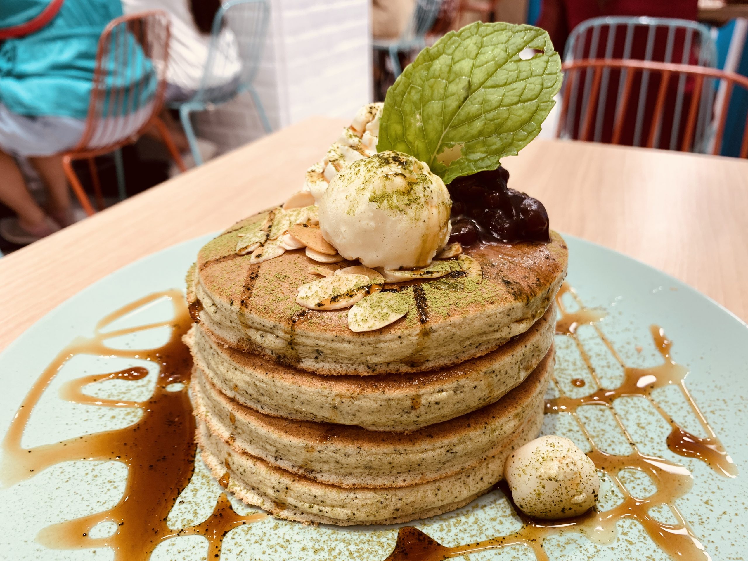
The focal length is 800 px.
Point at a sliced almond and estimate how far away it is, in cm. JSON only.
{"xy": [334, 292], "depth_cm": 23.9}
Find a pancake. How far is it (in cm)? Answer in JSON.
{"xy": [382, 350], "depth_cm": 23.1}
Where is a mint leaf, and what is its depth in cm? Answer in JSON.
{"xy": [471, 98], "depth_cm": 26.2}
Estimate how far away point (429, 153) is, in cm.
26.9
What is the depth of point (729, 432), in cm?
27.0
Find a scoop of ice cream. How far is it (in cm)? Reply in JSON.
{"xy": [386, 211], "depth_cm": 23.7}
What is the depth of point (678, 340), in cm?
31.6
